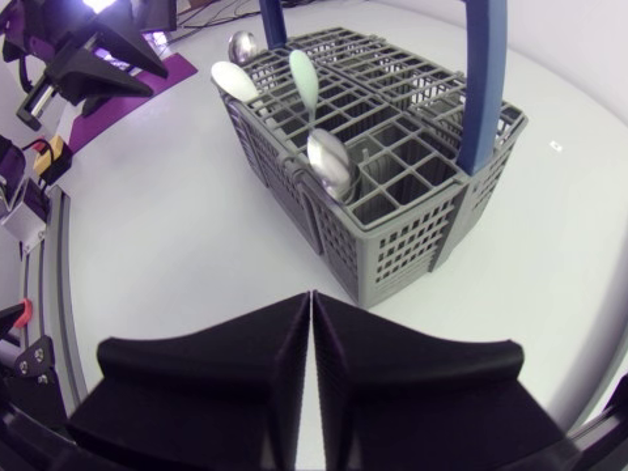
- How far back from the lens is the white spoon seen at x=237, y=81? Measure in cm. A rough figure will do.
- 19 cm.
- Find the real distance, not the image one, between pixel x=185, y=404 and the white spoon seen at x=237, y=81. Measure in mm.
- 203 mm.
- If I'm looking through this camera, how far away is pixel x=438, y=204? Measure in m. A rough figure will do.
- 0.13 m.
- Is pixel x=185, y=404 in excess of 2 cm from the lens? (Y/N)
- Y.
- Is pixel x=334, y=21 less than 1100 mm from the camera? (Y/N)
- Y.
